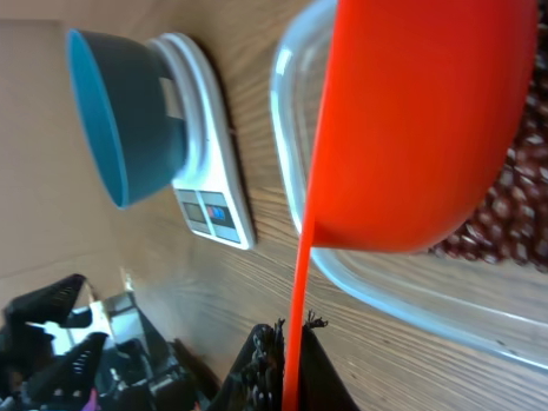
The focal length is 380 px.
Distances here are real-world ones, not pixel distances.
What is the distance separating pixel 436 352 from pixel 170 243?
1.716 feet

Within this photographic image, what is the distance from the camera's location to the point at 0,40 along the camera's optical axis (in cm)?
93.1

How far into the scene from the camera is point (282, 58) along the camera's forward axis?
153 mm

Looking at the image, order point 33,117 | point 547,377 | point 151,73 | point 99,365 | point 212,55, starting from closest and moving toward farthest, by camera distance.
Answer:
point 547,377, point 151,73, point 212,55, point 99,365, point 33,117

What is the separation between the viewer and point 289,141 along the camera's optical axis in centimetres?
16.9

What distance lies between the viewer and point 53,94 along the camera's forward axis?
101.3 cm

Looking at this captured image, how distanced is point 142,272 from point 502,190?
0.95 m

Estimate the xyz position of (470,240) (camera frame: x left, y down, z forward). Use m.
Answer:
(-0.076, 0.014, 0.143)

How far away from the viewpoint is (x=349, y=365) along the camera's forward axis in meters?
0.31

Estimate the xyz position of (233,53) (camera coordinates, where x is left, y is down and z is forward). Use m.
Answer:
(0.034, -0.130, 0.329)

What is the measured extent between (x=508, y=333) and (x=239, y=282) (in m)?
0.31

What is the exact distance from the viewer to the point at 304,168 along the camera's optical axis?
6.79 inches

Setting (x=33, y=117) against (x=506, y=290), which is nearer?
(x=506, y=290)

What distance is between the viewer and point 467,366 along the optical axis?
0.685 feet

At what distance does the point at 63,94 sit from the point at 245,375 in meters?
1.15

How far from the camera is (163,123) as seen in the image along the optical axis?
33.1 centimetres

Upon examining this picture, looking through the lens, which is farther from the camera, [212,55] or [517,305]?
[212,55]

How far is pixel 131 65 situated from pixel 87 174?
87.7cm

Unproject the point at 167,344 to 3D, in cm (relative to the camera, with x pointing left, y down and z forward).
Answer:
(23.5, 31.0, 86.2)

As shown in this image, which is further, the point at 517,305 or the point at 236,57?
the point at 236,57

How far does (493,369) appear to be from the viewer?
19.5cm

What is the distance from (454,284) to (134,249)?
880 mm

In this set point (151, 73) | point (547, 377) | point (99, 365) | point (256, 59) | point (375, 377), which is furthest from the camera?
point (99, 365)
